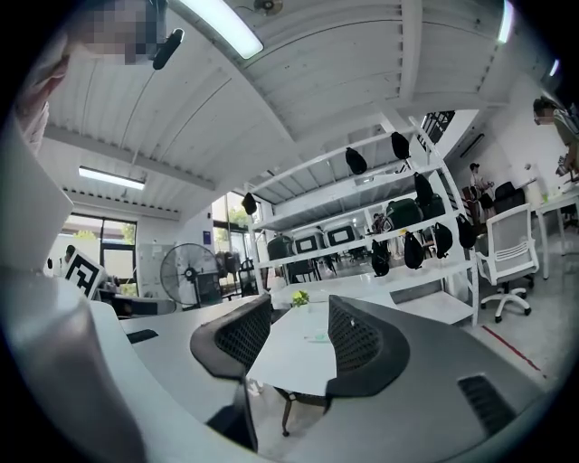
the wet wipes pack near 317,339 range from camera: 0.46 m.
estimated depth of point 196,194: 2.94 m.
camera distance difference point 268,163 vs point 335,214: 0.53 m.
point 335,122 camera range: 1.67 m.
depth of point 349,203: 1.37 m.
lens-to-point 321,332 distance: 0.50 m.
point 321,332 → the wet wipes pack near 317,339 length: 0.04 m.
